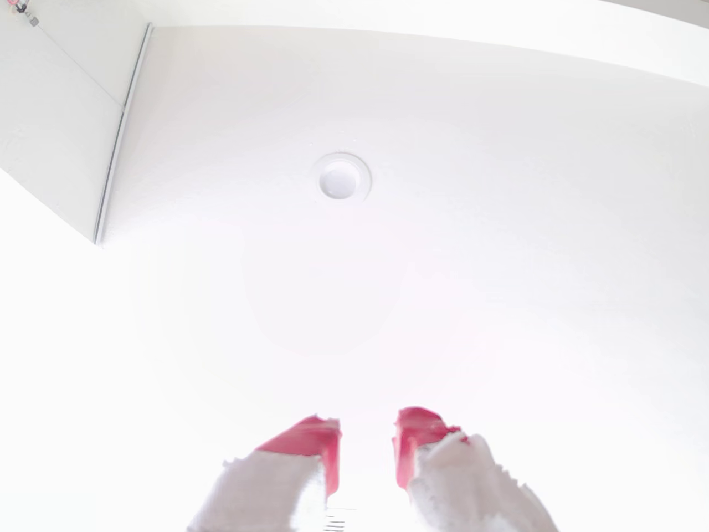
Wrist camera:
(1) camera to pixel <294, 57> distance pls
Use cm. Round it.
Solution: Depth: 77 centimeters.
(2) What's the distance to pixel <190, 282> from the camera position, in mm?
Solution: Around 685 millimeters.
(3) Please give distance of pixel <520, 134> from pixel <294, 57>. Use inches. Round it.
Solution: It's about 11 inches.
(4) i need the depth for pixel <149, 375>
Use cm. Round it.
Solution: About 66 centimeters from the camera.
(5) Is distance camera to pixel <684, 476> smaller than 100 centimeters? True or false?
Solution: True.
